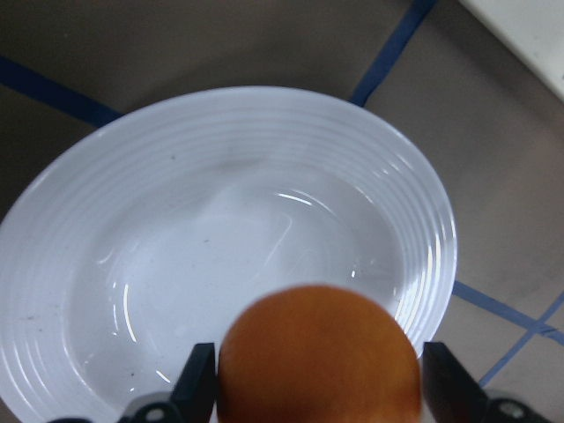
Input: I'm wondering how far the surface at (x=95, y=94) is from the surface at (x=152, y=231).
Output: 6.5 cm
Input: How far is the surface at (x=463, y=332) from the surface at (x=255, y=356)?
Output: 22.8 cm
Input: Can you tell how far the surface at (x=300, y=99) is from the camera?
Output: 16.5 cm
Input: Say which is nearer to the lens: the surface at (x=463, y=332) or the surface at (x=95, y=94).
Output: the surface at (x=95, y=94)
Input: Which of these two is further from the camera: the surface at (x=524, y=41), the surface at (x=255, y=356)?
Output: the surface at (x=524, y=41)
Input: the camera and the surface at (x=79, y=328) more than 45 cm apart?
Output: no
